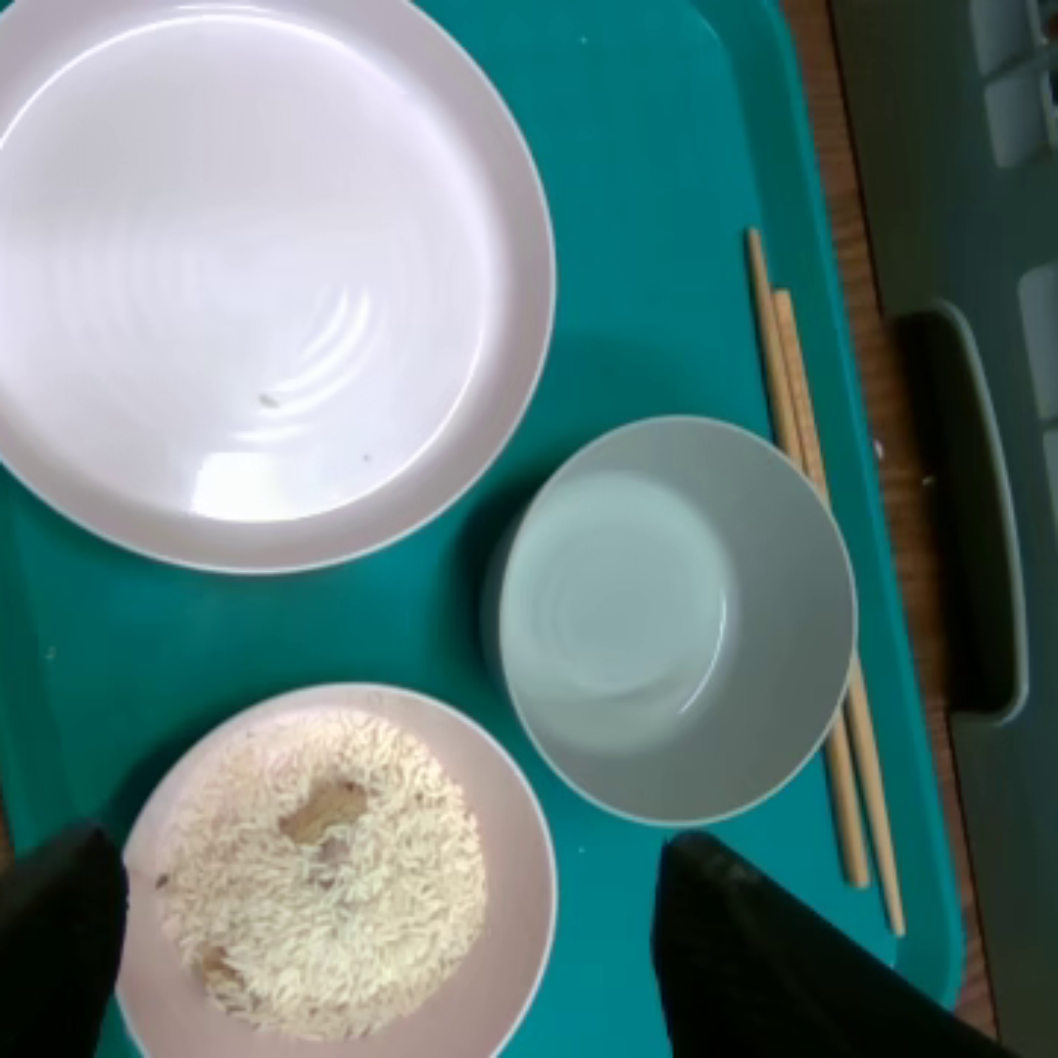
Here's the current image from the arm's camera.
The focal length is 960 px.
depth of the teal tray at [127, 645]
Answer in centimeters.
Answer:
Roughly 28.1 cm.
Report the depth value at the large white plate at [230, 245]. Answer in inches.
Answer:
I'd estimate 11.4 in.
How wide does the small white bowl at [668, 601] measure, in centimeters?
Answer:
I'd say 11.5 cm.
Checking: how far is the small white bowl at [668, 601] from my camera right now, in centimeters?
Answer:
32.7 cm, roughly.
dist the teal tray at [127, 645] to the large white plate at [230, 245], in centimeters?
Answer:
Somewhere around 12.4 cm.
